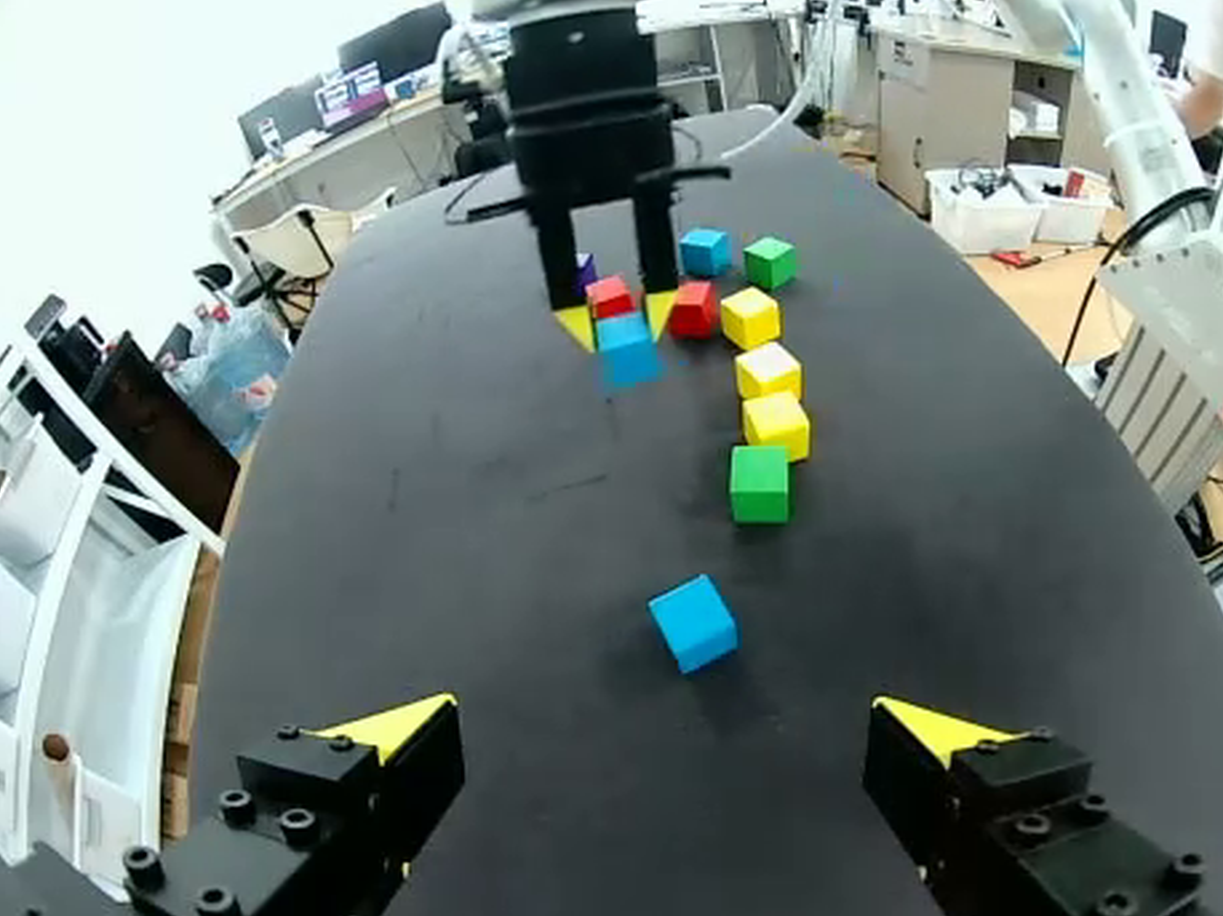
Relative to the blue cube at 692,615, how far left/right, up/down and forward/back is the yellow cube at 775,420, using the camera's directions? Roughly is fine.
right: 2 inches, up: 4 inches, forward: 2 inches
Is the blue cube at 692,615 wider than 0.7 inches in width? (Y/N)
Y
